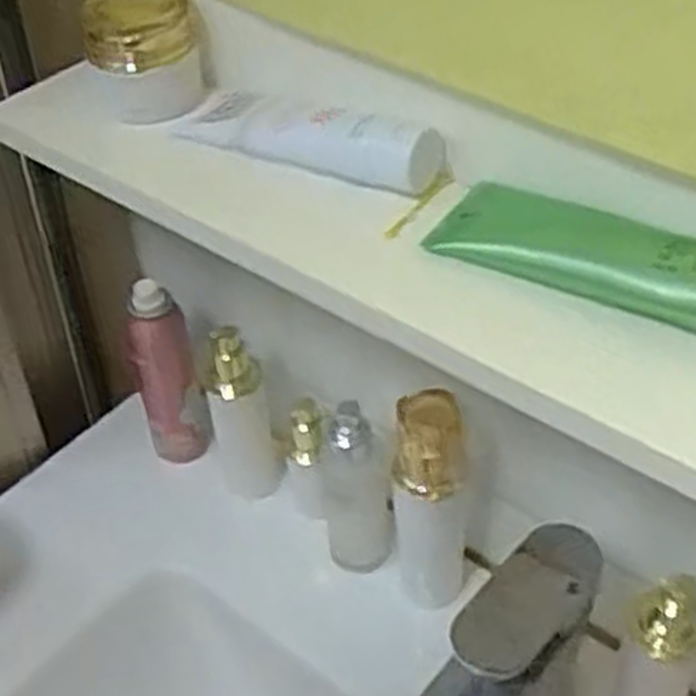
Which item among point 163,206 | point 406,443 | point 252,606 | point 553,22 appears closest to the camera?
point 163,206

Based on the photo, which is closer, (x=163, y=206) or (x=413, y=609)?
(x=163, y=206)

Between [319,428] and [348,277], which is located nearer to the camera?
[348,277]

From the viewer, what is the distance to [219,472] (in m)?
0.77

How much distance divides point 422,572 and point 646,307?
349 millimetres

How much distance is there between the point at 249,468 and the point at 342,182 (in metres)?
0.33

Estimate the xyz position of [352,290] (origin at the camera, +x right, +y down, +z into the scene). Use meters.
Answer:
(0.002, -0.025, 0.438)

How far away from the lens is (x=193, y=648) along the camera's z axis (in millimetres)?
708

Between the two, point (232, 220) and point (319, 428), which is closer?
point (232, 220)

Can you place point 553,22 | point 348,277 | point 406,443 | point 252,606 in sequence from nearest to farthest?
point 348,277 < point 406,443 < point 553,22 < point 252,606

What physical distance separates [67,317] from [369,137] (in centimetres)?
35.2

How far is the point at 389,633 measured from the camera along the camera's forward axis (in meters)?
0.71

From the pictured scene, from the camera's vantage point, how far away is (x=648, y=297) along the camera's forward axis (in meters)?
0.42

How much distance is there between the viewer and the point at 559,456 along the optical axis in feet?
2.10

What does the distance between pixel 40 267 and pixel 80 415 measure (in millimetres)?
140

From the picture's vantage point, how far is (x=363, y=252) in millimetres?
466

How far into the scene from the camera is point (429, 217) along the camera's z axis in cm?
48.8

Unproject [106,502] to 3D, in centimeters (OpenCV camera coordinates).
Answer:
(-18.7, 11.9, 76.1)

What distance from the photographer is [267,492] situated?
2.489 feet

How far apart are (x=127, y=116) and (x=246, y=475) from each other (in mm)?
315

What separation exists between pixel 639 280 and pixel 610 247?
2.2 centimetres

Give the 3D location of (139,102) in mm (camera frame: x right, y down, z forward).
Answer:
(-118, -139, 550)

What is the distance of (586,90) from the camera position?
2.351 ft
